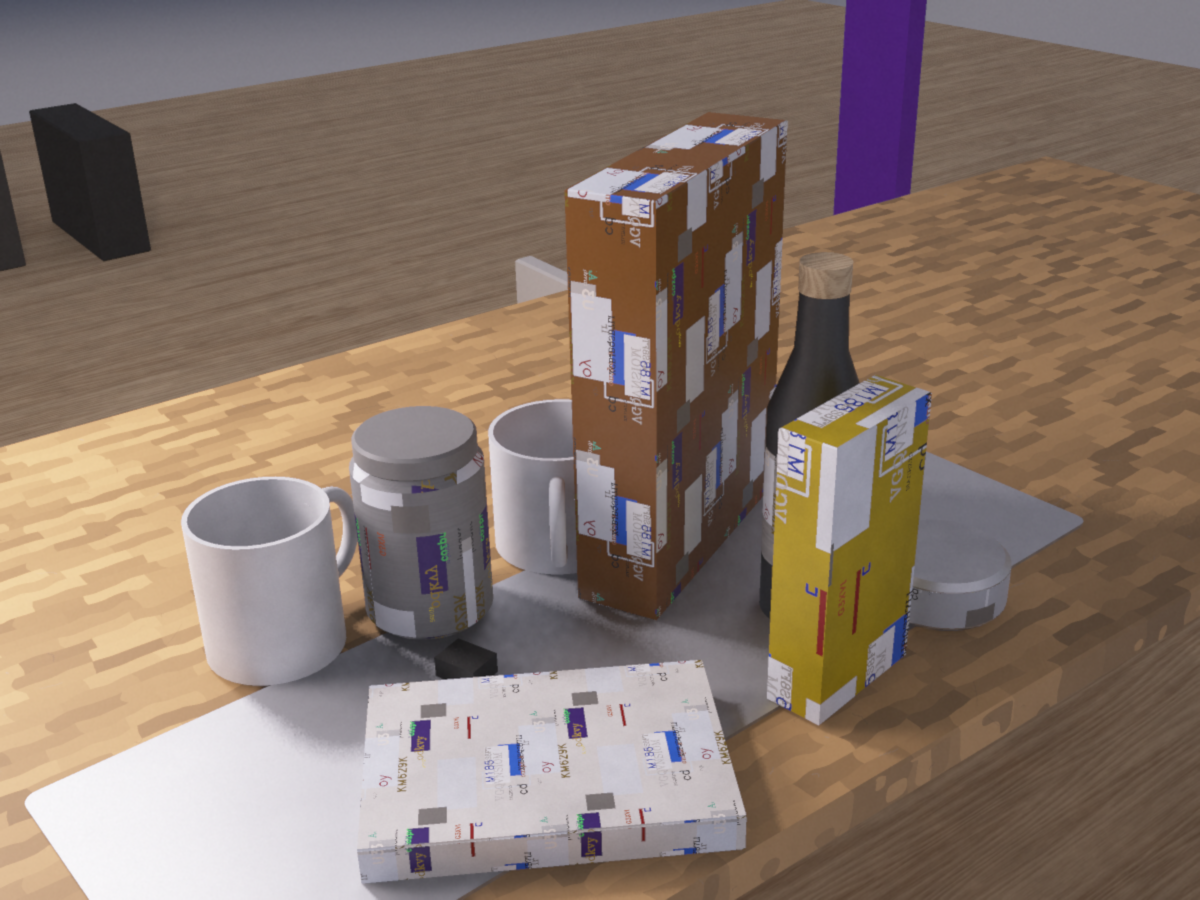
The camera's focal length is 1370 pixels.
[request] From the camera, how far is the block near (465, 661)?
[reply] Along the camera's viewing axis, the block near (465, 661) is 80.6 centimeters out.
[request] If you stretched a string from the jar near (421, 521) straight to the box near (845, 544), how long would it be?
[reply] The estimated distance from the box near (845, 544) to the jar near (421, 521) is 24.8 centimeters.
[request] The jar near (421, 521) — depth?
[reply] The camera is separated from the jar near (421, 521) by 80.4 centimeters.
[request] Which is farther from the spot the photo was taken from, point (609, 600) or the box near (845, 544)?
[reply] In this photo, of point (609, 600) and the box near (845, 544), the more distant one is point (609, 600).
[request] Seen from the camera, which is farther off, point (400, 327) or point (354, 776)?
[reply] Comparing point (354, 776) and point (400, 327), the more distant object is point (400, 327).
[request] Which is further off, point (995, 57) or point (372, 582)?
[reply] Of point (995, 57) and point (372, 582), the more remote from the camera is point (995, 57).
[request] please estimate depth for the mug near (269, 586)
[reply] In camera coordinates, the mug near (269, 586) has a depth of 78.2 centimeters.
